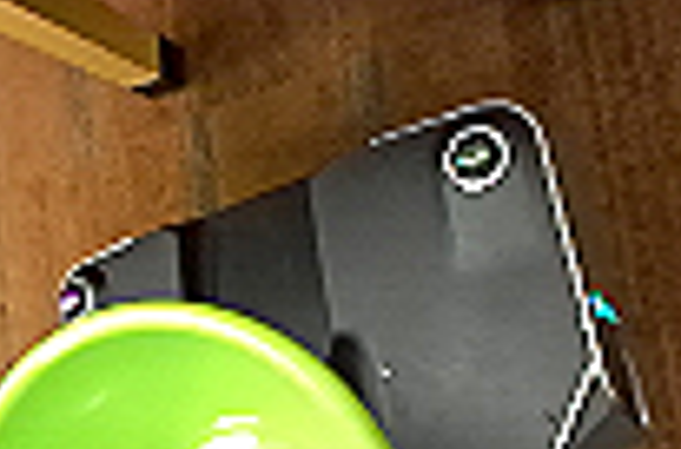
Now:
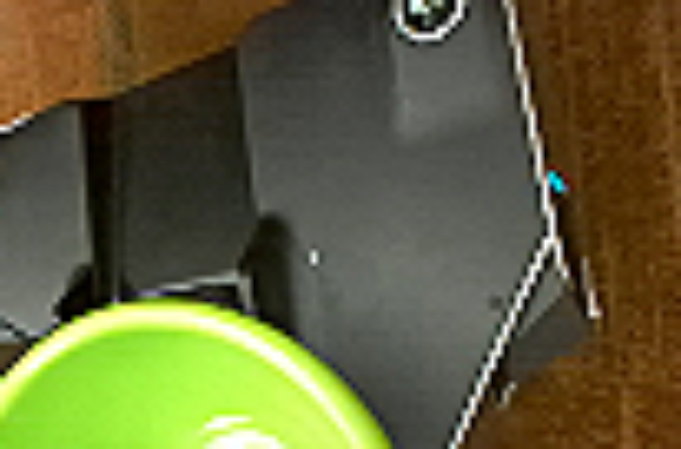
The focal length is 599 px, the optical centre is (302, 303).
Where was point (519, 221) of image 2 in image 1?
[567, 347]
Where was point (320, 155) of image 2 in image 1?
[386, 283]
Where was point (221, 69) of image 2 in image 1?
[295, 201]
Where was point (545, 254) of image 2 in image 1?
[593, 377]
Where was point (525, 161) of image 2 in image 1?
[570, 294]
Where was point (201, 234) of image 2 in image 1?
hidden
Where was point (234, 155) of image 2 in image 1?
[310, 276]
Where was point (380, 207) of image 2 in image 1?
[441, 331]
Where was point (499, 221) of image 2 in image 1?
[549, 346]
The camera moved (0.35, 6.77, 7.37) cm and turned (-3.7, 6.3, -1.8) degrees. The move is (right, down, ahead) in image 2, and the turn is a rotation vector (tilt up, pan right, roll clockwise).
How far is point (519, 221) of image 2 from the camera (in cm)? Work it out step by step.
Match in image 1: (567, 347)
Lens distortion: small
Corrected for the turn = (567, 347) rotated by (3.7, -6.3, 1.8) degrees = (490, 314)
Shift in y = 314 − 221 = 93 px
Pixels from centre = 314 − 303 = 11 px
Depth = (focal length × move down − pixels from centre × move ahead) / shift = (599 × 6.77 − 11 × 7.37) / 93 = (4055.23 − 81.07) / 93 = 3974.16 / 93 = 42.7 cm
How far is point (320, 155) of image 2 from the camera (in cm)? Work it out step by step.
Match in image 1: (386, 283)
Lens distortion: small
Corrected for the turn = (386, 283) rotated by (3.7, -6.3, 1.8) degrees = (321, 246)
Shift in y = 246 − 155 = 91 px
Pixels from centre = 246 − 303 = -57 px
Depth = (focal length × move down − pixels from centre × move ahead) / shift = (599 × 6.77 − (-57) × 7.37) / 91 = (4055.23 − (-420.09)) / 91 = 4475.32 / 91 = 49.2 cm
